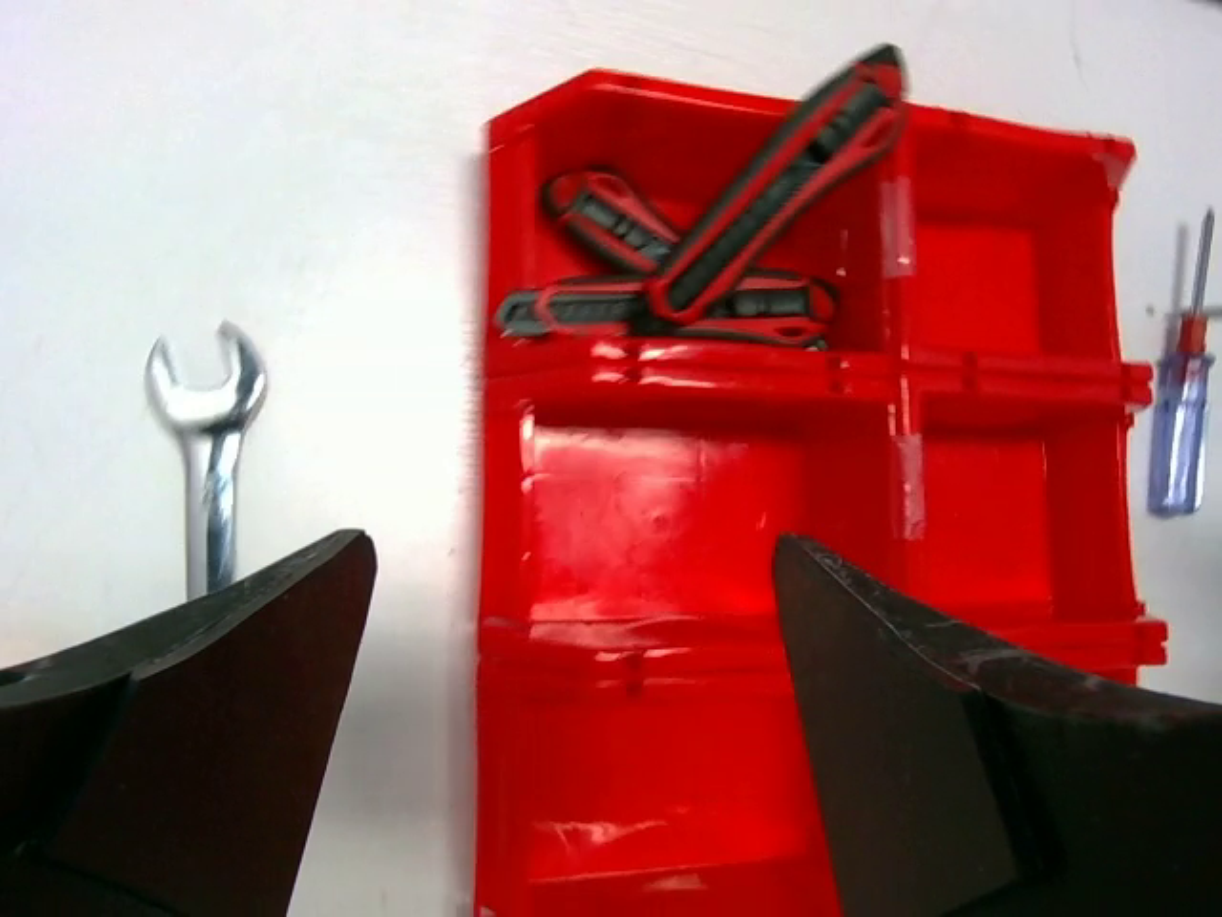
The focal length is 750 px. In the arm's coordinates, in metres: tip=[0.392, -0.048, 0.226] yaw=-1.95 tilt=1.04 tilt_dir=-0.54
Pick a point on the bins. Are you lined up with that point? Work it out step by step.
Bins: at (667, 373)
Spot straight below the gripper: (470, 560)
Offset right in the image ≈ 0.068 m
Offset up in the image ≈ 0.072 m
Image right, in the arm's axes = (cos(yaw), sin(yaw)) = (cos(-1.95), sin(-1.95)) = (-0.370, -0.929)
Image up, in the arm's axes = (-sin(yaw), cos(yaw)) = (0.929, -0.370)
Move = offset right · image right + offset up · image up = 0.068 · (-0.370, -0.929) + 0.072 · (0.929, -0.370) = (0.042, -0.090) m
Goal = tip + move = (0.392, -0.048) + (0.042, -0.090) = (0.434, -0.138) m
Distance to move = √(0.042² + (-0.090)²) = 0.099 m
Lined up (within 0.02 m)? 0.099 ≥ 0.02, so no
